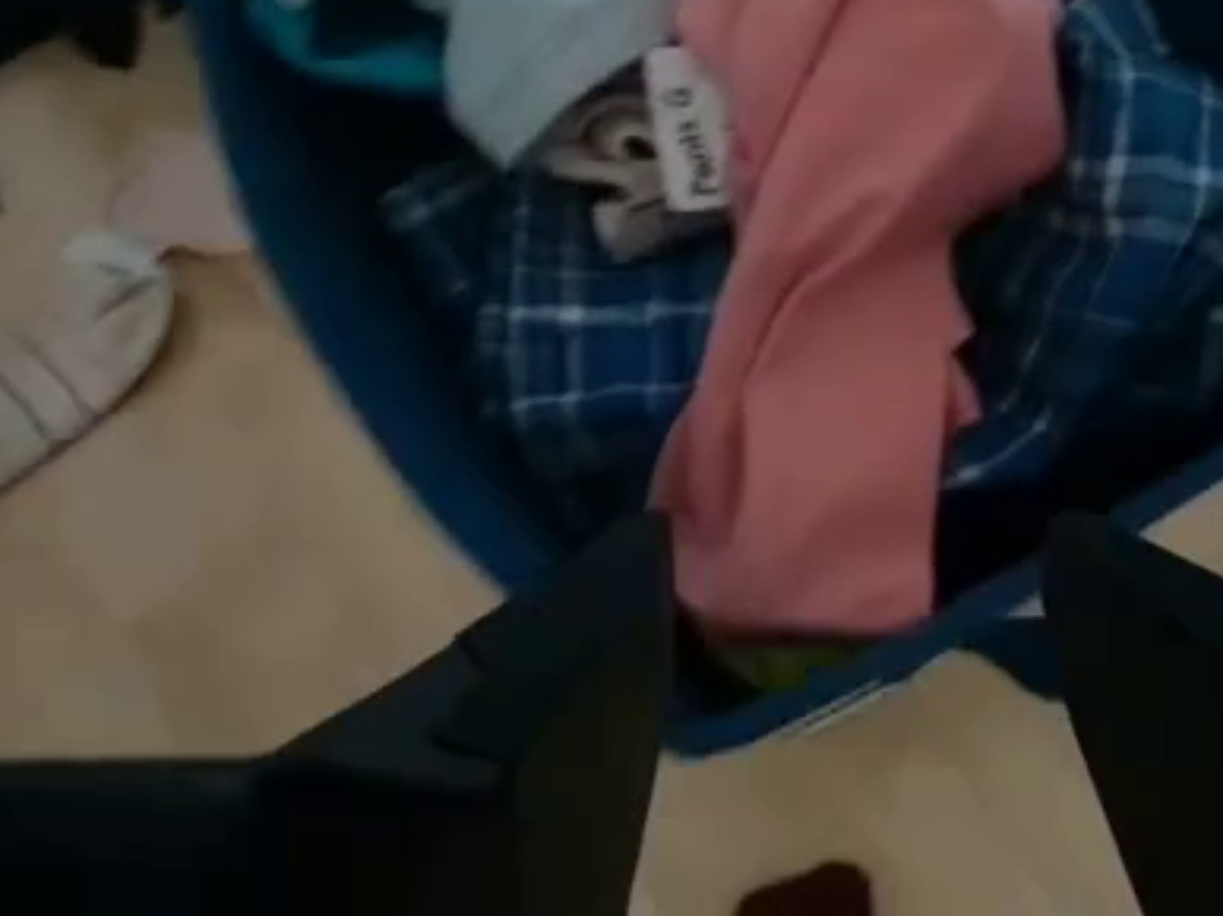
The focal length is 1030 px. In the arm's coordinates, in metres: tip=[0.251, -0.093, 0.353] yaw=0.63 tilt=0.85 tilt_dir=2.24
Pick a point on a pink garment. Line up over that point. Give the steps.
Pink garment: at (832, 282)
Where the gripper would land: (828, 828)
Gap right in the image ~ 0.001 m
Gap up in the image ~ 0.119 m
Image right, in the arm's axes = (cos(yaw), sin(yaw)) = (cos(0.63), sin(0.63)) = (0.808, 0.589)
Image up, in the arm's axes = (-sin(yaw), cos(yaw)) = (-0.589, 0.808)
Move = gap right * image right + gap up * image up = 0.001 * (0.808, 0.589) + 0.119 * (-0.589, 0.808) = (-0.069, 0.097) m
New position = tip + move = (0.251, -0.093) + (-0.069, 0.097) = (0.182, 0.004) m
Distance to move = sqrt((-0.069)**2 + 0.097**2) = 0.119 m
Already lined up (within 0.02 m)? 0.119 >= 0.02, so no
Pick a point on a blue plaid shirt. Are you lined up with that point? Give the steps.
Blue plaid shirt: at (1170, 219)
Where the gripper would land: (828, 828)
Gap right in the image ~ 0.101 m
Gap up in the image ~ 0.147 m
Image right, in the arm's axes = (cos(yaw), sin(yaw)) = (cos(0.63), sin(0.63)) = (0.808, 0.589)
Image up, in the arm's axes = (-sin(yaw), cos(yaw)) = (-0.589, 0.808)
Move = gap right * image right + gap up * image up = 0.101 * (0.808, 0.589) + 0.147 * (-0.589, 0.808) = (-0.005, 0.178) m
New position = tip + move = (0.251, -0.093) + (-0.005, 0.178) = (0.246, 0.085) m
Distance to move = sqrt((-0.005)**2 + 0.178**2) = 0.178 m
Lined up (within 0.02 m)? 0.178 >= 0.02, so no
